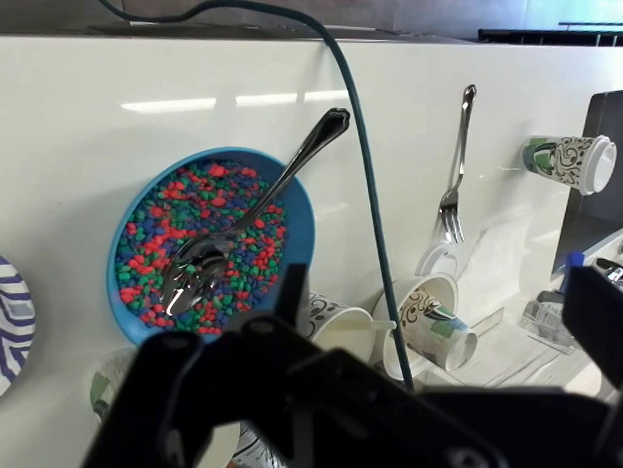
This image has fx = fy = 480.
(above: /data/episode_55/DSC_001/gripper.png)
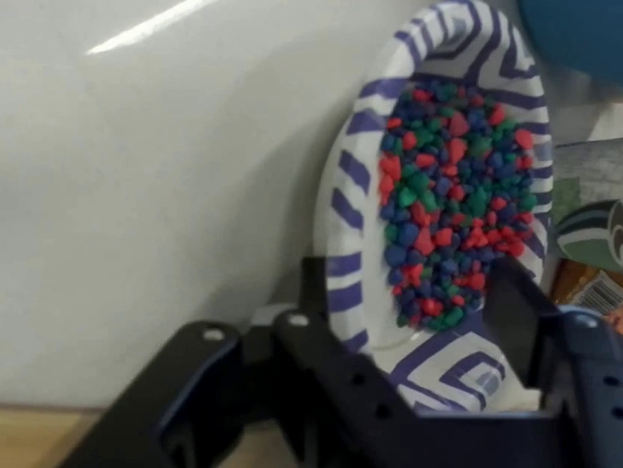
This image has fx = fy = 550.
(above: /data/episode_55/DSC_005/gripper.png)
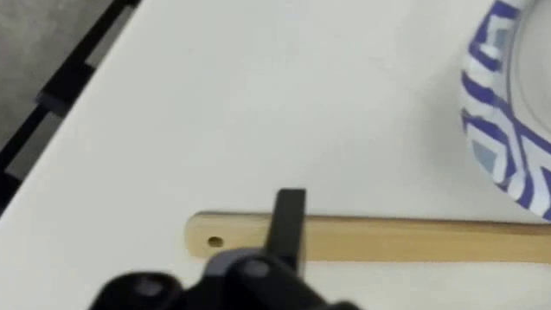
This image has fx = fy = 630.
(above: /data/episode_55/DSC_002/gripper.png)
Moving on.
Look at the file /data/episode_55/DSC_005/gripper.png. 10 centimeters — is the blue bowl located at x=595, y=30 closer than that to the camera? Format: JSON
{"answer": false}
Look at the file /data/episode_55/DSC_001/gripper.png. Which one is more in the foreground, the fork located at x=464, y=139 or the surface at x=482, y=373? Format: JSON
{"answer": "fork located at x=464, y=139"}
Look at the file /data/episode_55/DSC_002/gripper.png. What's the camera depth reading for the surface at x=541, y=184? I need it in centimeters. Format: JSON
{"answer_cm": 26.9}
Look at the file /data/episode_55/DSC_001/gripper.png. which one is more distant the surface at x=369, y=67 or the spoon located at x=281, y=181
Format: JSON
{"answer": "surface at x=369, y=67"}
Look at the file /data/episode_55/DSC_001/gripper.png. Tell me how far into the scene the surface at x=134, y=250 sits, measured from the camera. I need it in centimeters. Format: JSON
{"answer_cm": 35.1}
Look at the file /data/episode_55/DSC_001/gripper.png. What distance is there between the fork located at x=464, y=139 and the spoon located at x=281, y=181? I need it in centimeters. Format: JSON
{"answer_cm": 36.0}
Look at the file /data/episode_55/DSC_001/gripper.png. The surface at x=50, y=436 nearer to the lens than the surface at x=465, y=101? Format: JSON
{"answer": true}
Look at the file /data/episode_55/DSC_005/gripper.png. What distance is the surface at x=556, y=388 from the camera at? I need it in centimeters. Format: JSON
{"answer_cm": 11.4}
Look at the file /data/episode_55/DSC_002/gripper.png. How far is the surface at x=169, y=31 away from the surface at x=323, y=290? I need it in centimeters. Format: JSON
{"answer_cm": 15.9}
